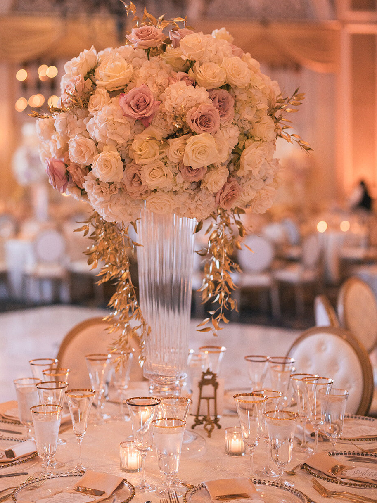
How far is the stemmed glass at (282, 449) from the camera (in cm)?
153.5
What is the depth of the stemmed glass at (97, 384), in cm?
199.4
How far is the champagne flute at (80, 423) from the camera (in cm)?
162.3
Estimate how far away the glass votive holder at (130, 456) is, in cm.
167.1
